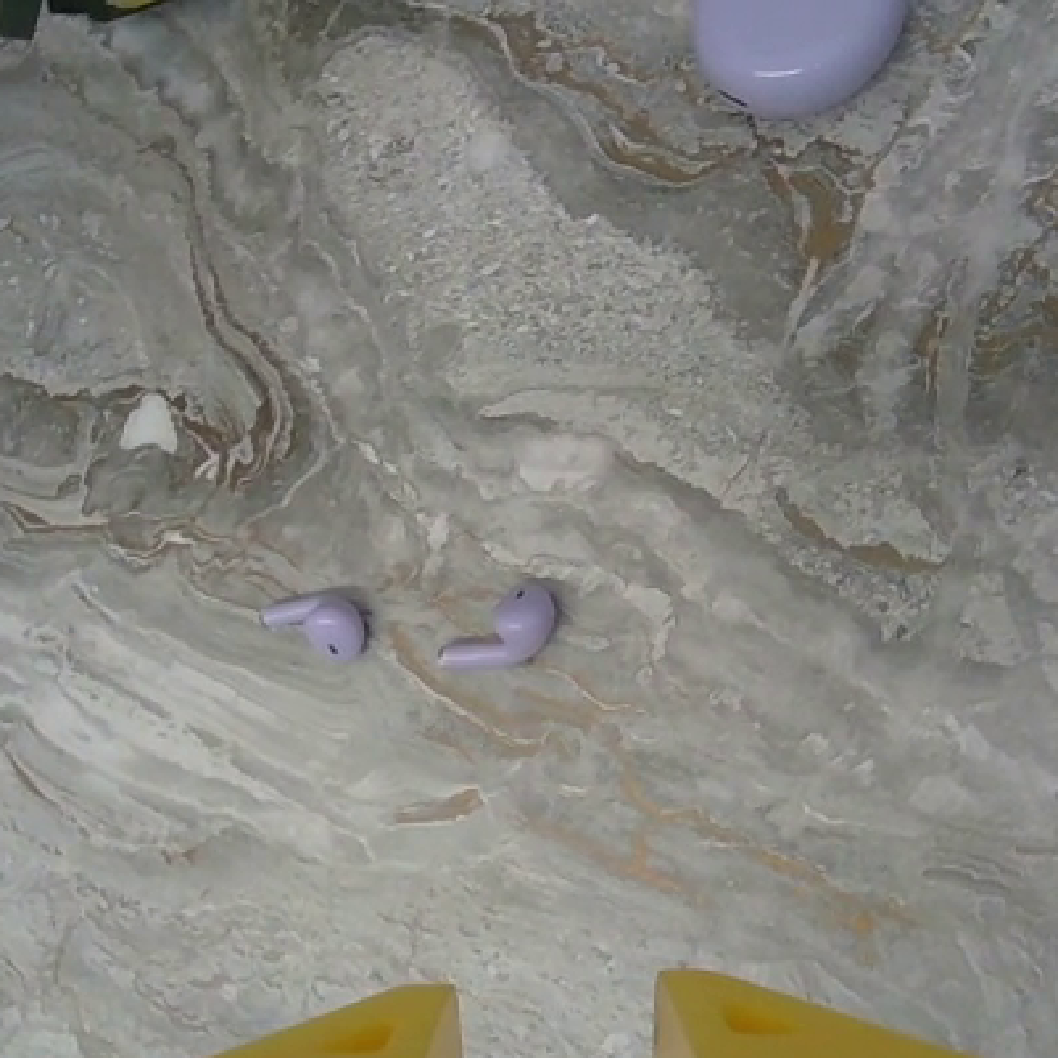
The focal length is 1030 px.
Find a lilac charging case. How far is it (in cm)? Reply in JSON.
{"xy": [790, 59], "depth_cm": 23.3}
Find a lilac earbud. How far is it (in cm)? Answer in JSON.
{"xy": [526, 618], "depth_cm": 24.8}
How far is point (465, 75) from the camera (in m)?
0.285
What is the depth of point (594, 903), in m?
0.244
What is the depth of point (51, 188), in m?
0.336
